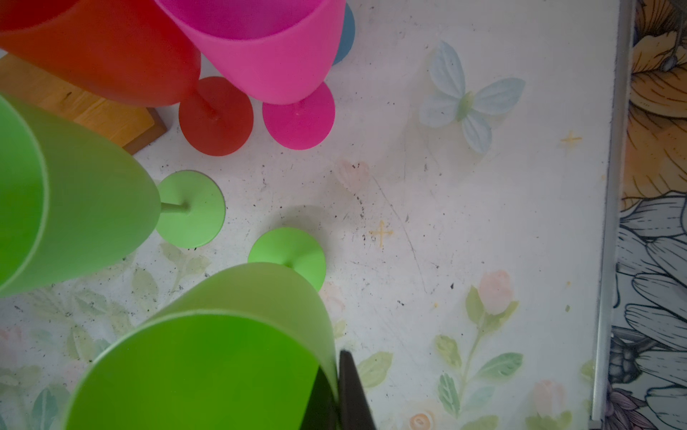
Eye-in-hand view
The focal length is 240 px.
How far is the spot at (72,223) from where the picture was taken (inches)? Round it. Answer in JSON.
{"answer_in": 4}

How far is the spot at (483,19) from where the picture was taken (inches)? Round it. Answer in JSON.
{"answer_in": 10}

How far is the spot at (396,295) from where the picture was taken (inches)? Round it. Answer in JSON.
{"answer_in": 10}

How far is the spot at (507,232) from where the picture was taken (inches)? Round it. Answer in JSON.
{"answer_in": 10}

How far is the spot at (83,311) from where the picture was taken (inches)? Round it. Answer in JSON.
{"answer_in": 10}

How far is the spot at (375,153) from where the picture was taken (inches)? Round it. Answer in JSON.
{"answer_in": 10}

